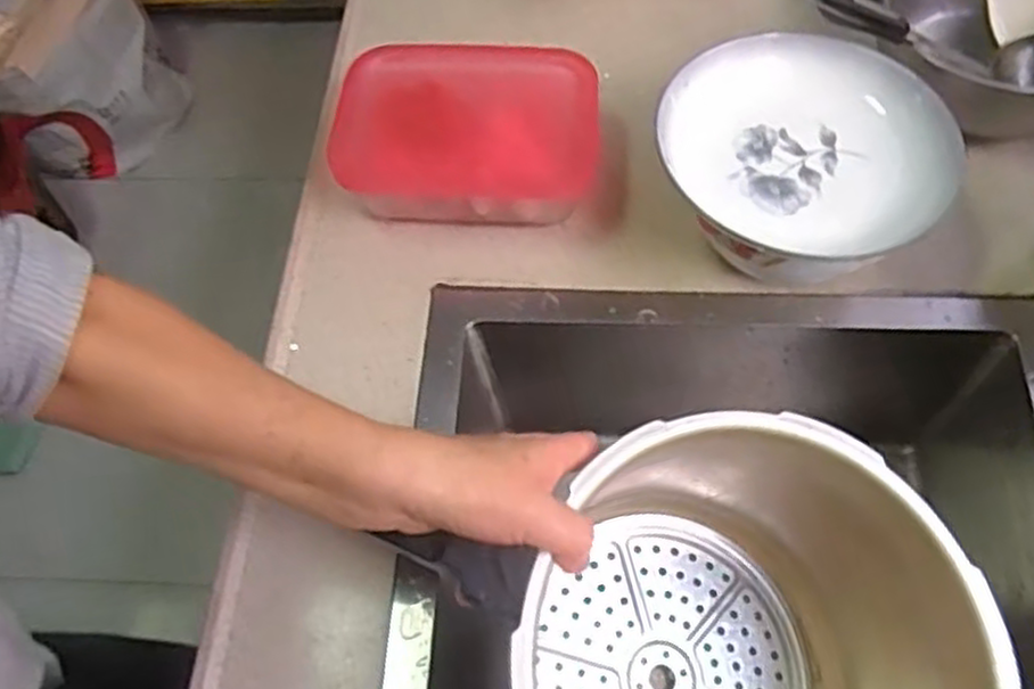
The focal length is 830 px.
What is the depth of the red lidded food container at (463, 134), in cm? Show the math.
Endpoints: (326, 136), (602, 136)
Real size ≈ 19.6 cm
Size in the image = 602 − 326 = 276 px
Distance = focal length × real size ÷ size in the image = 830 × 19.6 ÷ 276 = 58.9 cm
